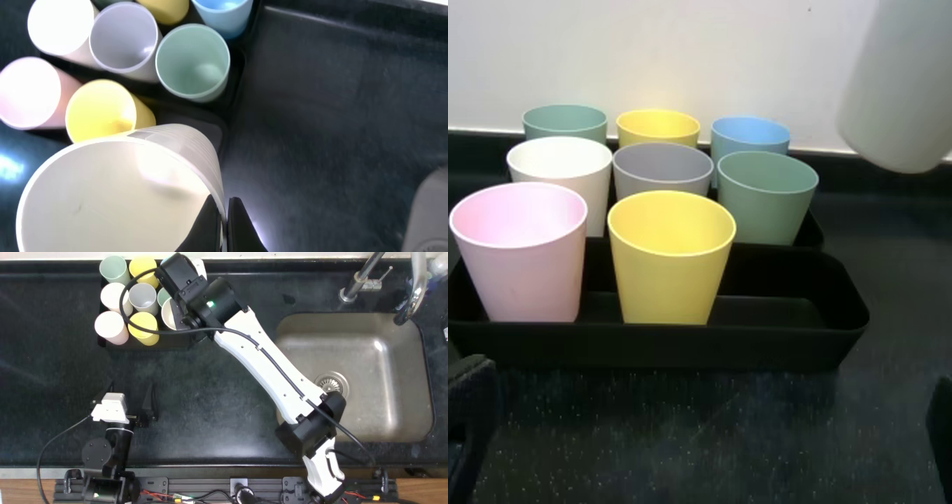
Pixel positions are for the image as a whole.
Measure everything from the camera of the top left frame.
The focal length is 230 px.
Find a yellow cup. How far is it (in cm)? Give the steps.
Location: (102, 111)
Opposite edges: (65, 116), (138, 99)
Span in pixels = sqrt((138 - 65)^2 + (116 - 99)^2) = 75 px
Physical span ≈ 8.0 cm
Depth = focal length * physical span / span in pixels = 230 * 8.0 / 75 = 24.5 cm
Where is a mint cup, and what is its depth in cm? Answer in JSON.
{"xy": [192, 62], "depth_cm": 28.3}
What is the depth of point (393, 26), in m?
0.30
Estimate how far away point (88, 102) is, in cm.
24.3
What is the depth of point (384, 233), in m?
0.29
